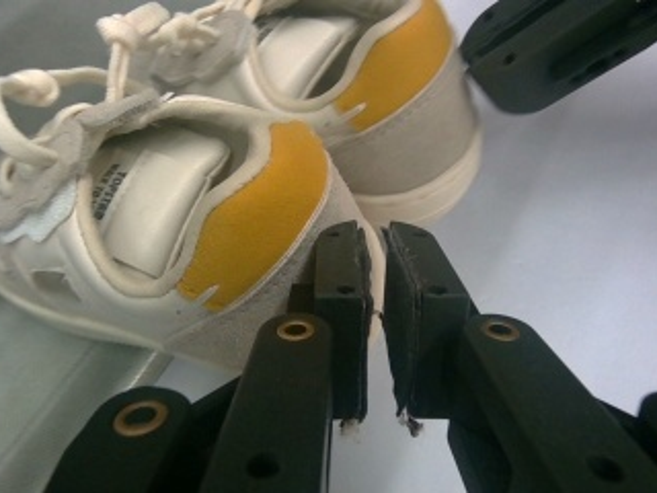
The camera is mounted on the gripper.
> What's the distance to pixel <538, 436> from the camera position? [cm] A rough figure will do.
It's roughly 5 centimeters from the lens.
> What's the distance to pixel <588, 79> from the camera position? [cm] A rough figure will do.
It's roughly 11 centimeters from the lens.
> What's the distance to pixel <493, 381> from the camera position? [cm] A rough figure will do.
It's roughly 6 centimeters from the lens.
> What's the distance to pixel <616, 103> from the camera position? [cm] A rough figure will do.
It's roughly 20 centimeters from the lens.
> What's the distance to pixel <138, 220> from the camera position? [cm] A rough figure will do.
It's roughly 9 centimeters from the lens.
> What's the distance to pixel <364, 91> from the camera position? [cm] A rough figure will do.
It's roughly 12 centimeters from the lens.
